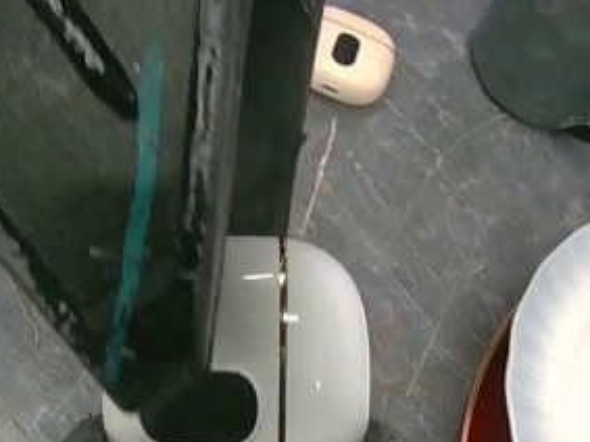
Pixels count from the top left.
Comparing the point at (334, 418) with the point at (568, 232), the object at greater depth is the point at (568, 232).
The white charging case near (320, 361) lies at a distance from the point at (472, 317) of about 27 centimeters.
Straight-line distance, the point at (48, 209) to the point at (334, 418): 6 centimeters.
